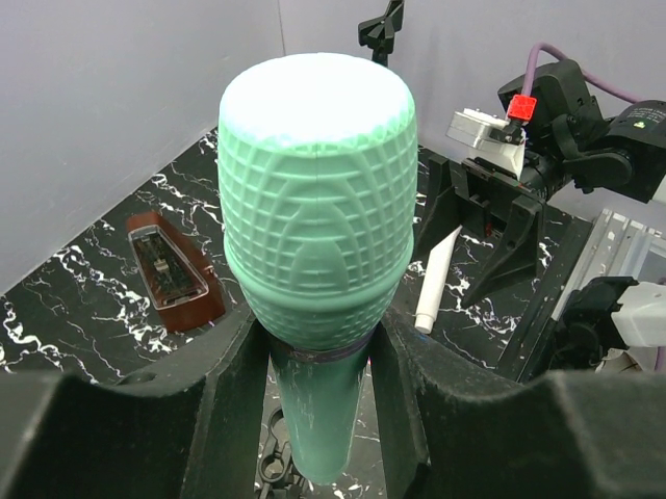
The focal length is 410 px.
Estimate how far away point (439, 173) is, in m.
0.424
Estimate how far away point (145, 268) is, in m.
0.528
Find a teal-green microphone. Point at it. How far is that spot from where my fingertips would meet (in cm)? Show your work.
Where the fingertips would meet: pixel (320, 302), depth ≈ 14.9 cm
Teal-green microphone: pixel (317, 150), depth ≈ 6.6 cm
Forward = object depth − fingertip depth = 6.6 − 14.9 = -8.3 cm
Right of the fingertips ≈ 0.1 cm
Down from the fingertips ≈ -3.5 cm
Distance = √(forward² + right² + down²) = √((-8.3)² + 0.1² + (-3.5)²) = 9.0 cm
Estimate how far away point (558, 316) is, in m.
0.630
